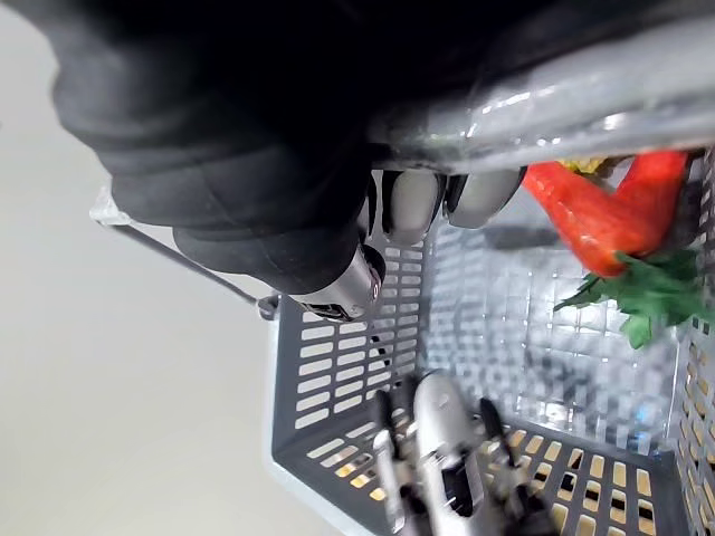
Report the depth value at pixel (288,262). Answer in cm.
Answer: 7.2
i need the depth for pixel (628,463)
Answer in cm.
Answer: 24.6
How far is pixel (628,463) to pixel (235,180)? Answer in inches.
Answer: 13.1
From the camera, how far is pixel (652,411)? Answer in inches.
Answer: 9.7
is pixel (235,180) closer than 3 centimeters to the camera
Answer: no
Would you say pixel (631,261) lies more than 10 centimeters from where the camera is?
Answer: yes
